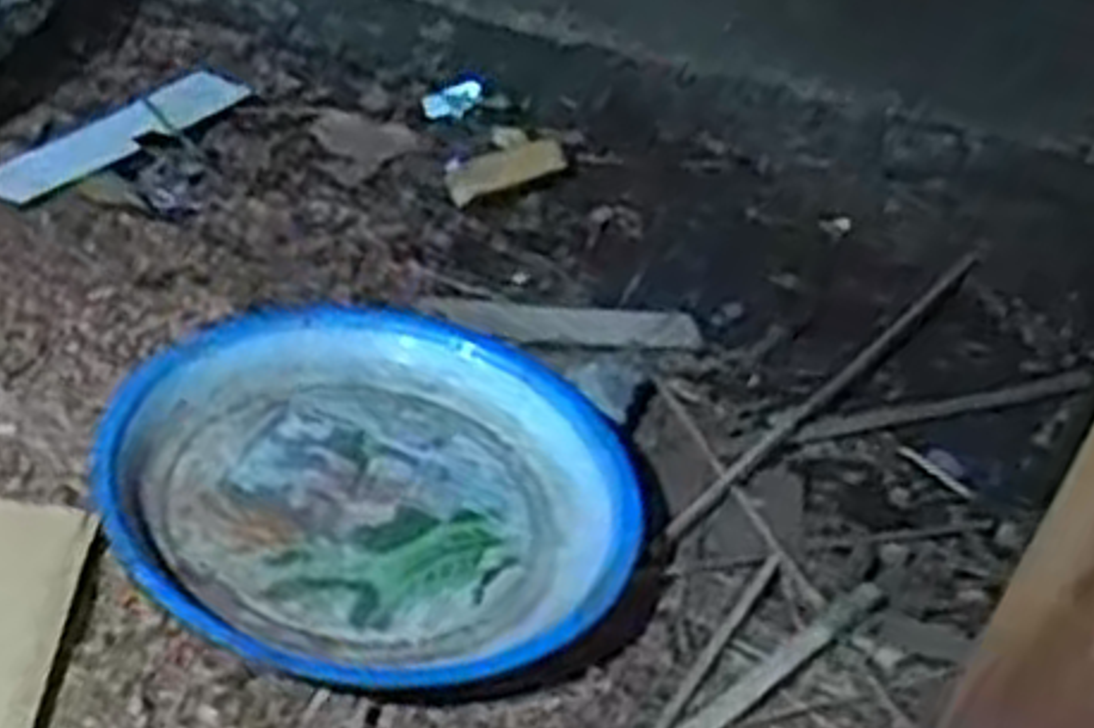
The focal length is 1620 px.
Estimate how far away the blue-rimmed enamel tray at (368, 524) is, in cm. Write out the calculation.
Edge pixels: (90, 499), (646, 499)
Physical size ≈ 40.9 cm
Apparent size = 646 − 90 = 556 px
Distance = focal length × physical size ÷ apparent size = 1620 × 40.9 ÷ 556 = 119.2 cm
